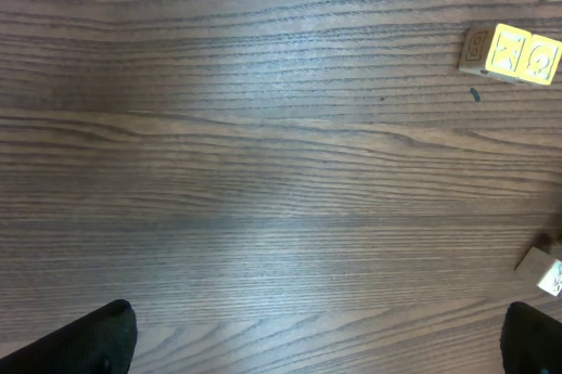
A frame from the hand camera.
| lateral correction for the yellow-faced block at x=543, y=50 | right |
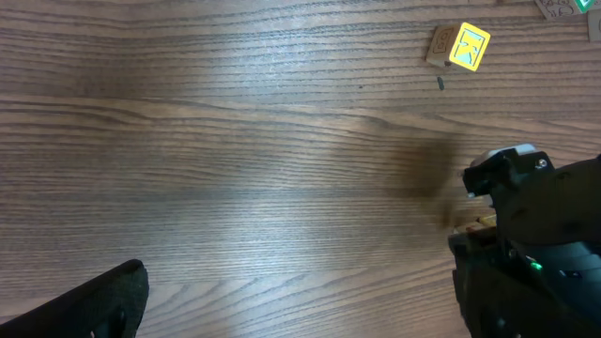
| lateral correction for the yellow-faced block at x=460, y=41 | right |
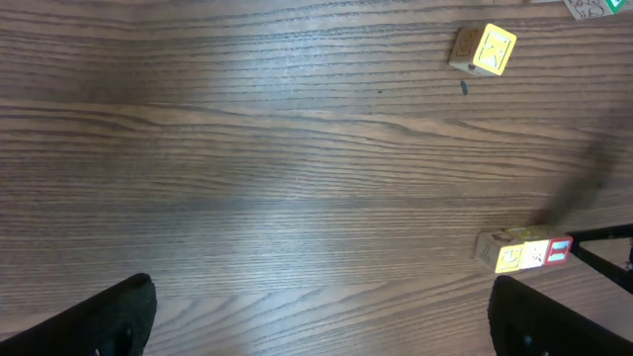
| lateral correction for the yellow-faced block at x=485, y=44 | right |
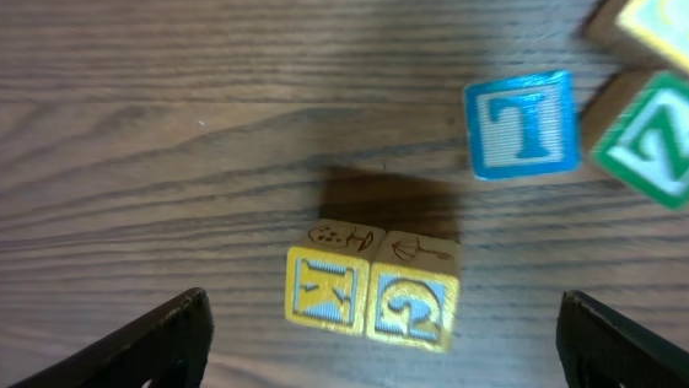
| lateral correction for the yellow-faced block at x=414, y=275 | right |
